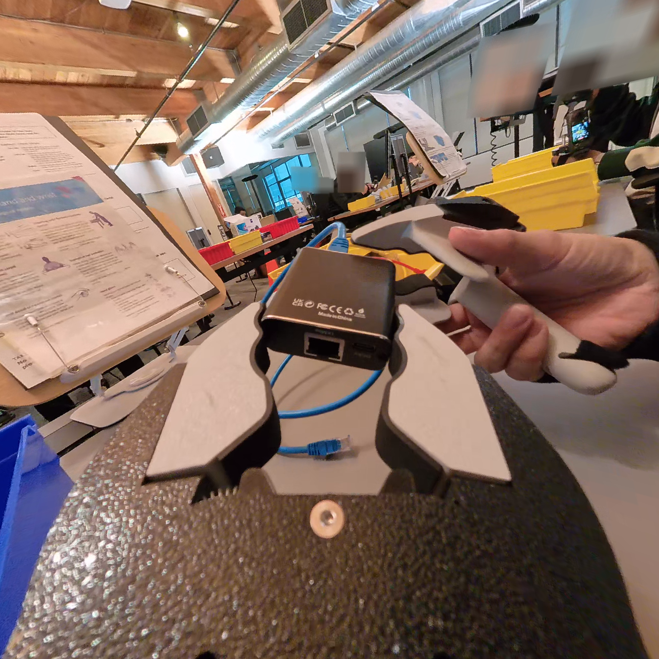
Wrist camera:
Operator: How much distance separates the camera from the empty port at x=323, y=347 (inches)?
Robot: Around 4.5 in.
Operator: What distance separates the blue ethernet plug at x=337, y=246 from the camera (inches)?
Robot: Around 5.8 in.
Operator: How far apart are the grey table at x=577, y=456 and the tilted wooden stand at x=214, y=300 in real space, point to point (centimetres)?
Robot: Around 51.9 cm.
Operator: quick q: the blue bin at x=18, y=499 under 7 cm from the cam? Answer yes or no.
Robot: No.
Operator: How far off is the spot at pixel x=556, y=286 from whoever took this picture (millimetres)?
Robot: Around 163 mm.
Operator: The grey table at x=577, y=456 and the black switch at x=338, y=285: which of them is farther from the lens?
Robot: The grey table.
